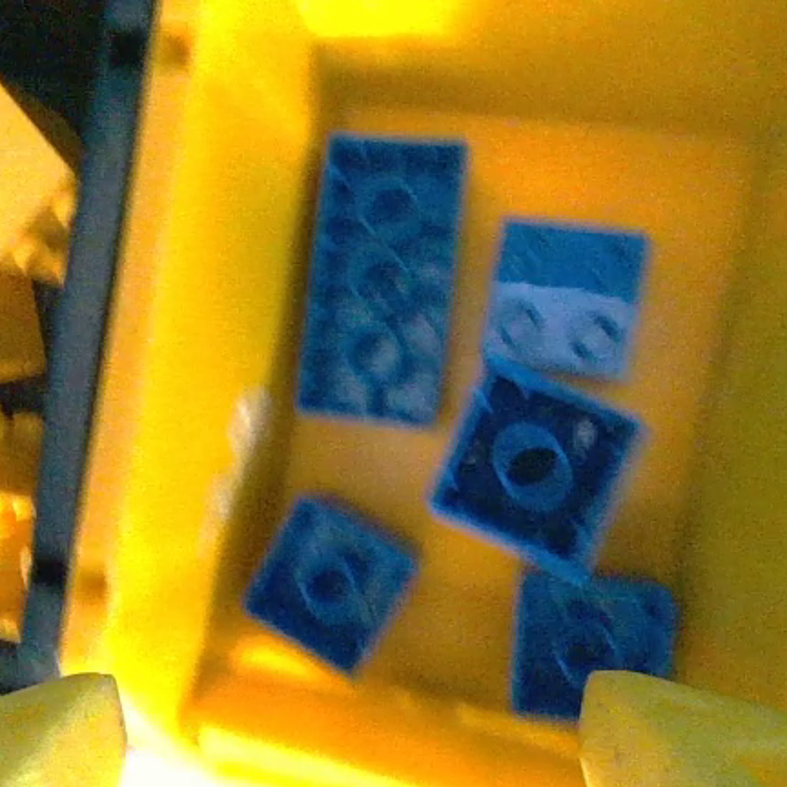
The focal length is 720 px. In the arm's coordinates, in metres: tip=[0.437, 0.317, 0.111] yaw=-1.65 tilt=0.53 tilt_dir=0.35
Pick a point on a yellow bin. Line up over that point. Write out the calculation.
Yellow bin: at (744, 128)
Spot straight below the gripper: (431, 587)
Gap right in the picture ≈ 0.069 m
Gap up in the picture ≈ 0.103 m
Picture right, in the arm's axes = (cos(yaw), sin(yaw)) = (cos(-1.65), sin(-1.65)) = (-0.079, -0.997)
Picture up, in the arm's axes = (-sin(yaw), cos(yaw)) = (0.997, -0.079)
Move = gap right × picture right + gap up × picture up = 0.069 × (-0.079, -0.997) + 0.103 × (0.997, -0.079) = (0.097, -0.077) m
New position = tip + move = (0.437, 0.317) + (0.097, -0.077) = (0.534, 0.240) m
Distance to move = √(0.097² + (-0.077)²) = 0.124 m
Already lined up (within 0.02 m)? 0.124 ≥ 0.02, so no
